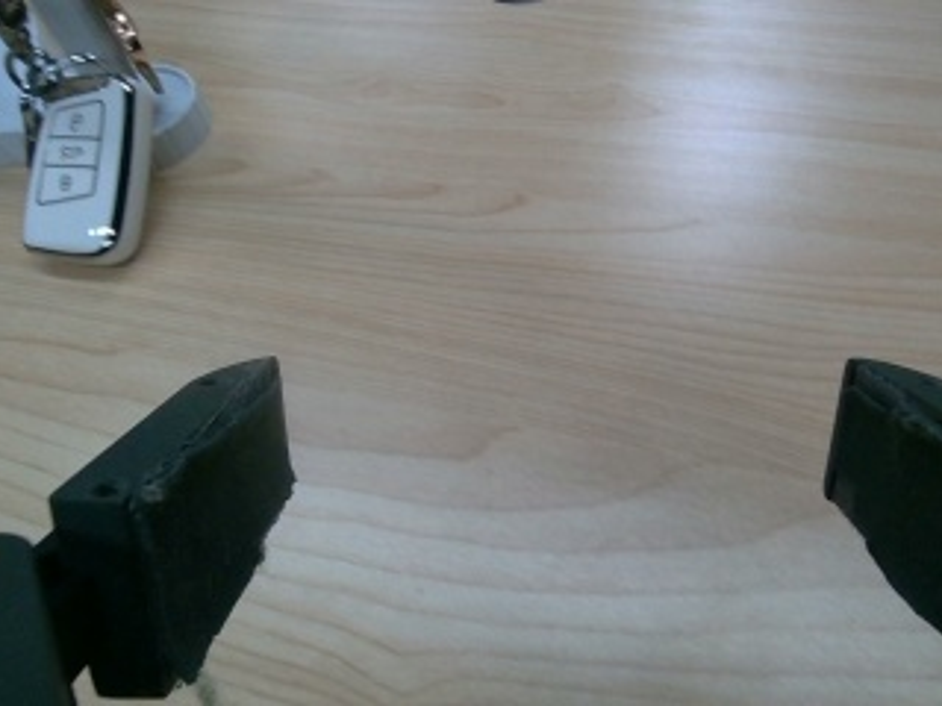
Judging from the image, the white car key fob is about 6.6cm long.
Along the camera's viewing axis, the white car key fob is 22.3cm out.
